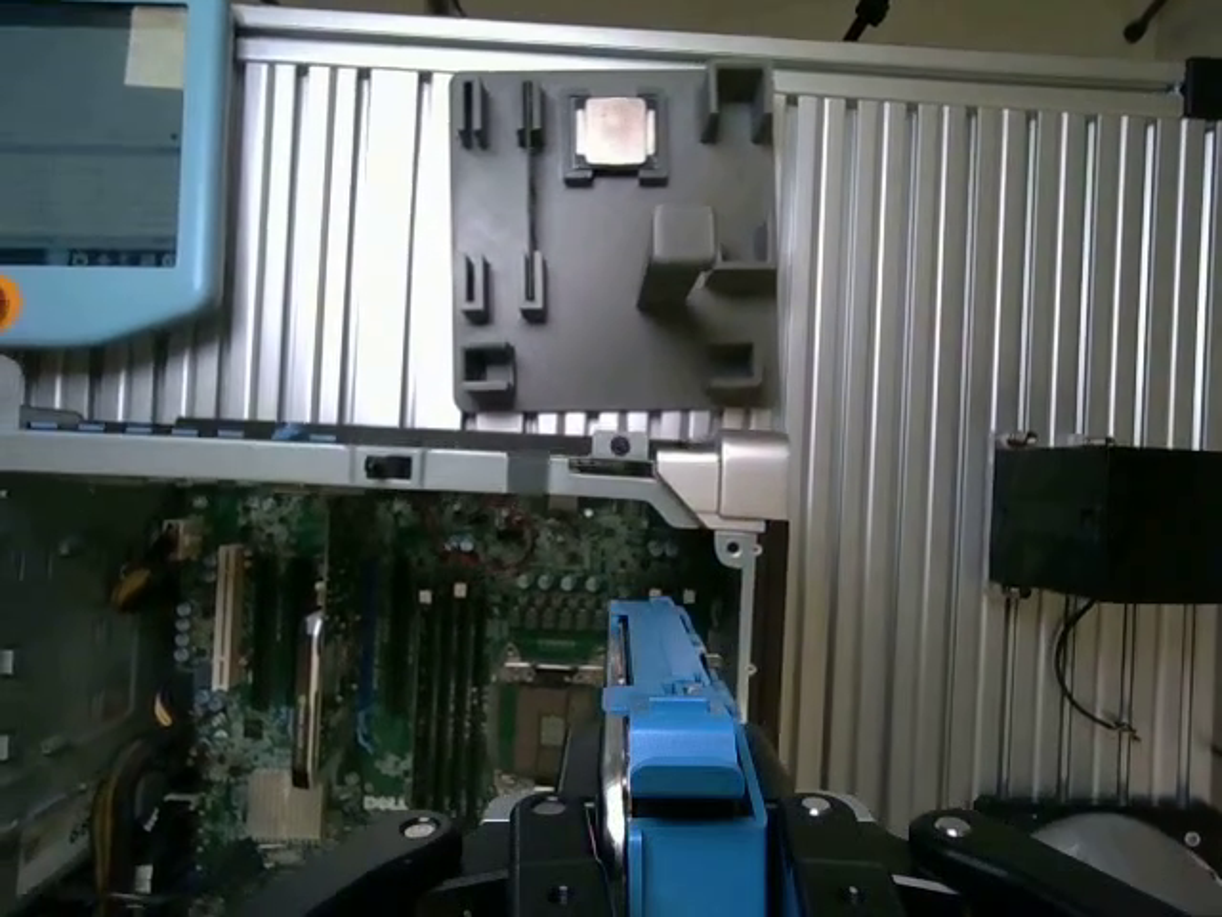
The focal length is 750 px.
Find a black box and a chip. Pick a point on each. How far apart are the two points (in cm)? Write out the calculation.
Black box: at (1110, 514), depth ≈ 38.4 cm
Chip: at (617, 132), depth ≈ 46.3 cm
Offset in the image plane ≈ 34.4 cm
Depth offset = 46.3 - 38.4 = 7.9 cm
Total distance = sqrt(offset in the image plane^2 + depth offset^2) = sqrt(34.4^2 + 7.9^2) = 35.3 cm
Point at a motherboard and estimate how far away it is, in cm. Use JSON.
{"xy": [442, 629], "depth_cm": 45.5}
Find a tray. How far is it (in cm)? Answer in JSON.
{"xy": [613, 287], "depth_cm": 47.7}
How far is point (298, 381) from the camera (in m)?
0.474
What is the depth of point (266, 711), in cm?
45.8
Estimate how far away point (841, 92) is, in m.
0.489
